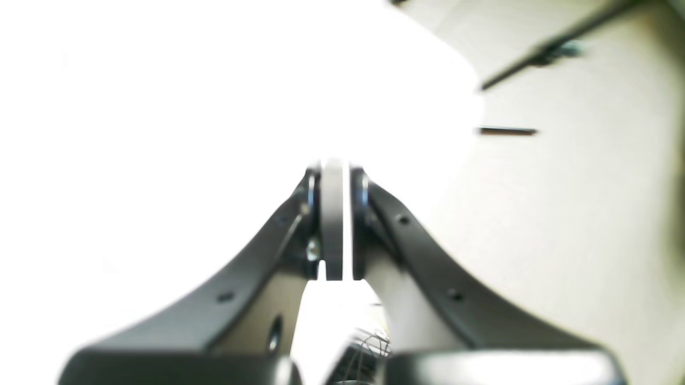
Find the distance between the surface at x=540, y=132 and the camera. Measure in inches. Digits only.
Answer: 38.4
I want to know how far the surface at x=536, y=231 is from the camera. Measure in inches. Digits only.
Answer: 39.1
Report the point-to-point distance between the surface at x=557, y=292 and the surface at x=626, y=271. Measure in inches. Digits only.
Answer: 10.8
Estimate depth: the surface at x=647, y=346. Measure in inches. Digits only.
Answer: 41.7
The surface at x=557, y=292: less than 70 inches from camera?
Answer: yes
Compute the depth of the surface at x=626, y=271 in camera coordinates. Measure in inches. Digits only.
Answer: 40.6
What depth would a depth sensor at the camera report for the surface at x=626, y=300, in inches? Digits only.
Answer: 40.9
distance camera the surface at x=454, y=36
Measure in inches. Digits only.
Answer: 36.7
